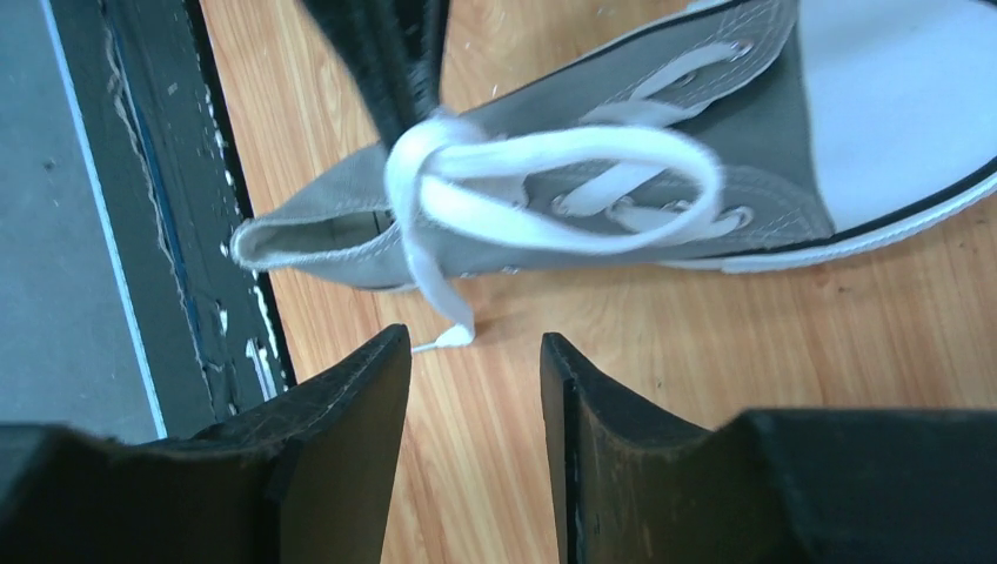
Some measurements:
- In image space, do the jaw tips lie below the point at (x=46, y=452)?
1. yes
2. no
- 2. no
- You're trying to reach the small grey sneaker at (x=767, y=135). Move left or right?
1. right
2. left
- 1. right
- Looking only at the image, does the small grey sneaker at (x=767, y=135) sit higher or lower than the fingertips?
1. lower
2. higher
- 2. higher
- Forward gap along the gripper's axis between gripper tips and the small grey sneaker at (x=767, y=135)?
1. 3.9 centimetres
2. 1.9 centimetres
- 1. 3.9 centimetres
